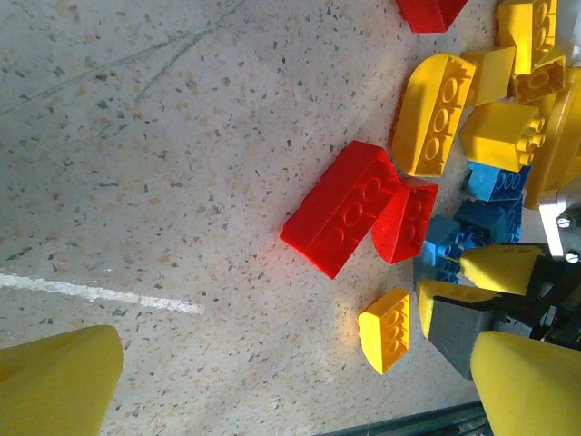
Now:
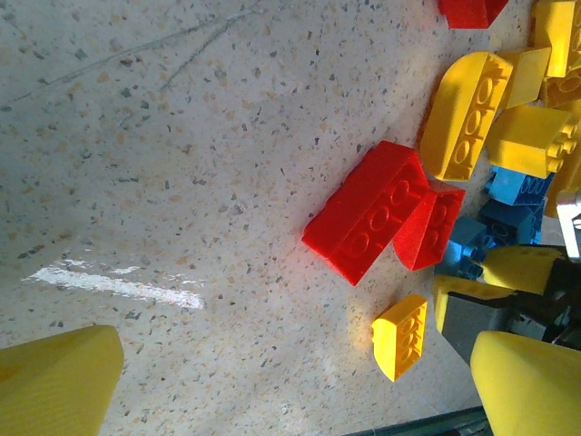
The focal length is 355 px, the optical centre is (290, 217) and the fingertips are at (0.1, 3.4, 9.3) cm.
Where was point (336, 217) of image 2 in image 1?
[311, 214]
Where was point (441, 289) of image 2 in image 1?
[426, 291]
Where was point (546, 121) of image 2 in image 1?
[515, 116]
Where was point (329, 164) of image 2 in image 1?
[303, 165]
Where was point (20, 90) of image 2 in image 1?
[4, 106]
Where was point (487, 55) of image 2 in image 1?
[448, 57]
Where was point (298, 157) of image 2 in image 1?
[271, 159]
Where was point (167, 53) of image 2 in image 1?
[139, 67]
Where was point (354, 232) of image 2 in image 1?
[328, 227]
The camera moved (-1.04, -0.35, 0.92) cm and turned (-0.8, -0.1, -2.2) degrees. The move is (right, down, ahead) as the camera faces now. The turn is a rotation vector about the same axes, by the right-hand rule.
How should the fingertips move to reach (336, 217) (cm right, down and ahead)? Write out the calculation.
Match in image 1: (311, 214)
Lens distortion: small
With the camera's turn undone = (311, 214) rotated by (0.8, 0.1, 2.2) degrees = (312, 210)
Parallax in x = 312 − 336 = -24 px
Pixels from centre = 312 − 290 = 22 px
Depth = (focal length × move right − pixels from centre × move ahead) ÷ parallax = (355 × (-1.04) − 22 × 0.92) ÷ (-24) = (-369.2 − 20.24) ÷ (-24) = -389.44 ÷ (-24) = 16.2 cm
Right of the camera = (x − centre x) × depth ÷ focal length = (336 − 290) × 16.2 ÷ 355 = 2.1 cm
Down from the camera = (y − centre y) × depth ÷ focal length = (217 − 217) × 16.2 ÷ 355 = 0.0 cm
Offset = (right, down, depth) − fingertips = (2.1, 0.0, 16.2) − (0.1, 3.4, 9.3) = (2.0, -3.4, 6.9) cm
Would the fingertips close on that exact spot? no
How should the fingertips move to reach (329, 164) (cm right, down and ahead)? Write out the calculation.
Match in image 1: (303, 165)
Lens distortion: small
With the camera's turn undone = (303, 165) rotated by (0.8, 0.1, 2.2) degrees = (306, 160)
Parallax in x = 306 − 329 = -23 px
Pixels from centre = 306 − 290 = 16 px
Depth = (focal length × move right − pixels from centre × move ahead) ÷ parallax = (355 × (-1.04) − 16 × 0.92) ÷ (-23) = (-369.2 − 14.72) ÷ (-23) = -383.92 ÷ (-23) = 16.7 cm
Right of the camera = (x − centre x) × depth ÷ focal length = (329 − 290) × 16.7 ÷ 355 = 1.8 cm
Down from the camera = (y − centre y) × depth ÷ focal length = (164 − 217) × 16.7 ÷ 355 = -2.5 cm
Offset = (right, down, depth) − fingertips = (1.8, -2.5, 16.7) − (0.1, 3.4, 9.3) = (1.7, -5.9, 7.4) cm
Would the fingertips close on that exact spot? no
